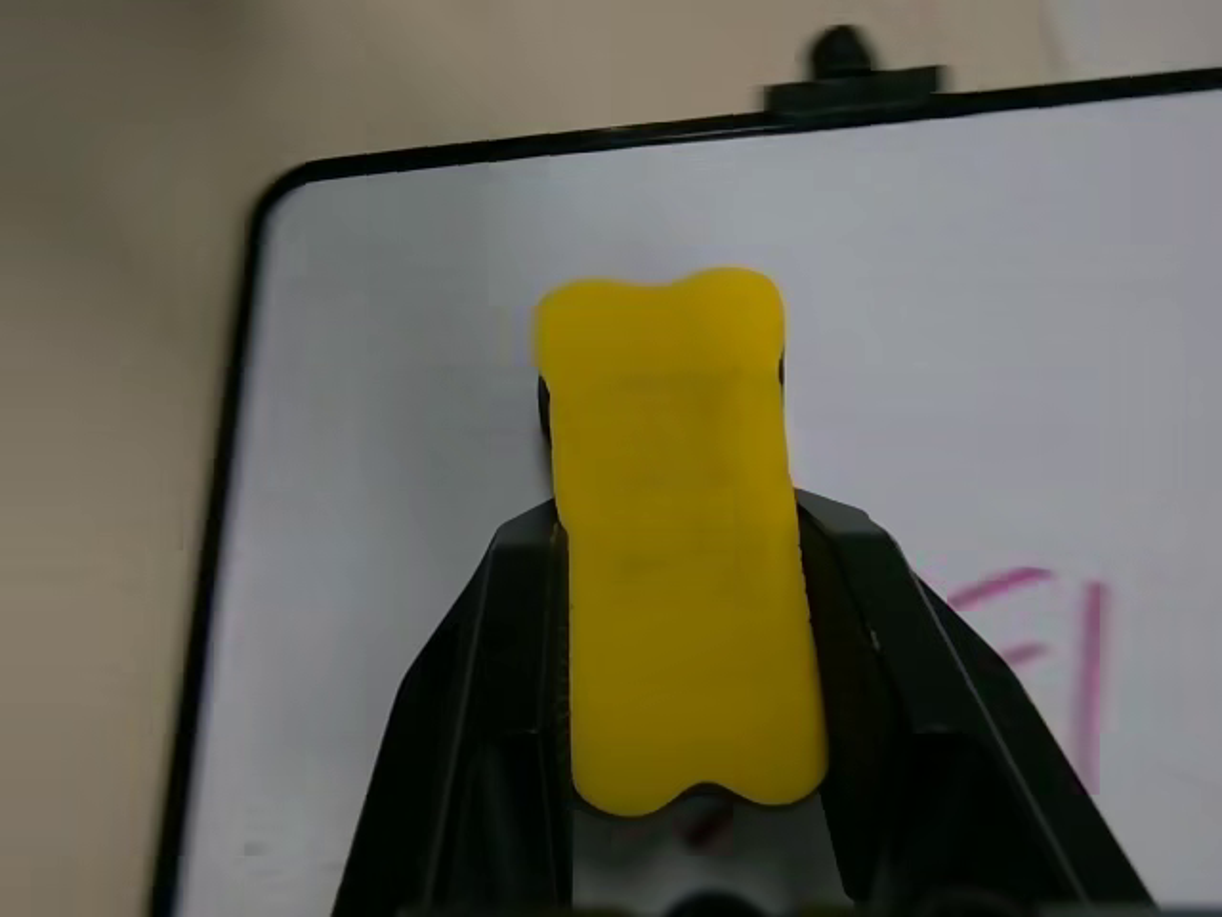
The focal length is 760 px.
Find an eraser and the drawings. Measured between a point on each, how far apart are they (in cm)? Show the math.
Eraser: at (669, 480), depth ≈ 9.0 cm
Drawings: at (1095, 660), depth ≈ 9.7 cm
Offset in the image plane ≈ 6.1 cm
Depth offset = 9.7 − 9.0 = 0.7 cm
Straight-line distance = √(offset in the image plane² + depth offset²) = √(6.1² + 0.7²) = 6.1 cm
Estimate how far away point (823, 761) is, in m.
0.08
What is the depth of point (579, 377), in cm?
9.6
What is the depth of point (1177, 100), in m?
0.12
